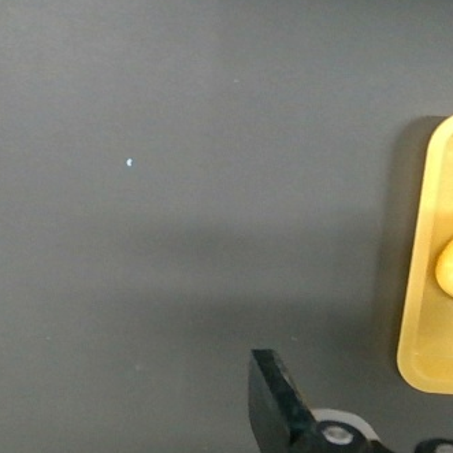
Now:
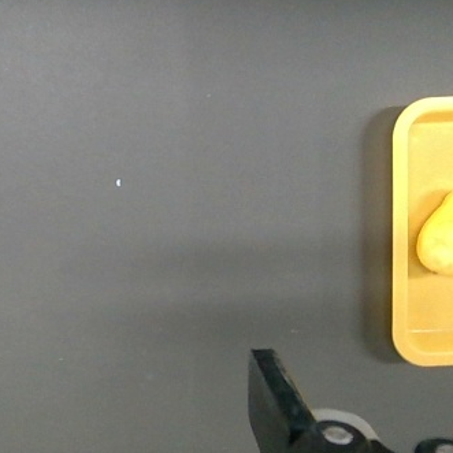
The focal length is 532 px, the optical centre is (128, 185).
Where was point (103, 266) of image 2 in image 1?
[103, 247]
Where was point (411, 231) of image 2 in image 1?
[432, 250]
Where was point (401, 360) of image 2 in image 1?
[403, 382]
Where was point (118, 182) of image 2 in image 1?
[129, 161]
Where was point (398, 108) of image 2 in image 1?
[439, 118]
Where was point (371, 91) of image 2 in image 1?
[411, 95]
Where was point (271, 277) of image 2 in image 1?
[278, 280]
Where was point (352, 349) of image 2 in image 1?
[352, 364]
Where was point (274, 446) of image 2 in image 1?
on the gripper
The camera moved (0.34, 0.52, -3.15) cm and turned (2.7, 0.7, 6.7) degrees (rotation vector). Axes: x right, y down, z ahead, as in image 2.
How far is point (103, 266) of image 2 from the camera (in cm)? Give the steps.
In image 1: (103, 247)
Lens distortion: small
With the camera's turn undone = (103, 247) rotated by (-2.7, -0.7, -6.7) degrees = (105, 275)
Shift in y = 275 − 266 = 9 px, too small to triangulate
Depth by eye ≈ 53.7 cm
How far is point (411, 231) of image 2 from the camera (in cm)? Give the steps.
In image 1: (432, 250)
Lens distortion: small
With the camera's turn undone = (432, 250) rotated by (-2.7, -0.7, -6.7) degrees = (432, 239)
Shift in x = 432 − 411 = 21 px
Pixels from centre = 432 − 128 = 304 px
Depth = (focal length × move right − pixels from centre × move ahead) / shift = (532 × 0.34 − 304 × (-3.15)) / 21 = (180.88 − (-957.6)) / 21 = 1138.48 / 21 = 54.2 cm
